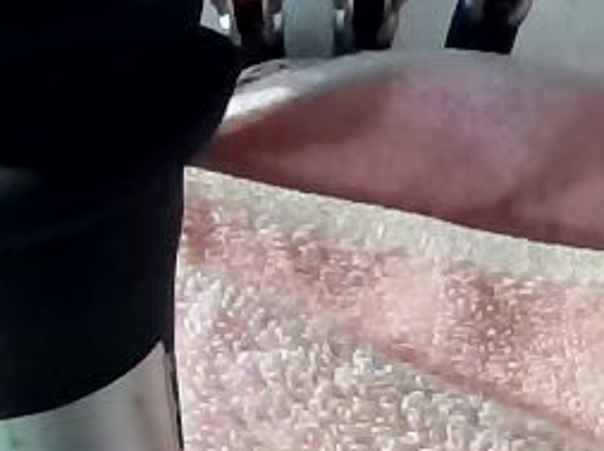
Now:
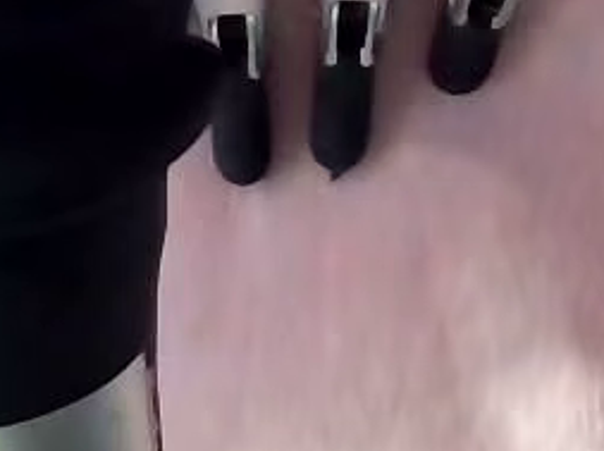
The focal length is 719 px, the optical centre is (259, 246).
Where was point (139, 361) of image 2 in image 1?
on the gripper
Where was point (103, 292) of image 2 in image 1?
on the gripper
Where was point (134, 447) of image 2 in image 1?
on the gripper
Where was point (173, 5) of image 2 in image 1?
on the gripper
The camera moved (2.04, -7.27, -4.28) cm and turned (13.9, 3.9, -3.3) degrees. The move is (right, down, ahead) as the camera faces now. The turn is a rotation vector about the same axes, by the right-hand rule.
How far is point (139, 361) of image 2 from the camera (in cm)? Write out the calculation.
Match in image 1: it moves with the camera, so can't triangulate
Depth ≈ 6.9 cm
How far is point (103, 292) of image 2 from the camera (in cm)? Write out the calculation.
Match in image 1: it moves with the camera, so can't triangulate
Depth ≈ 6.2 cm
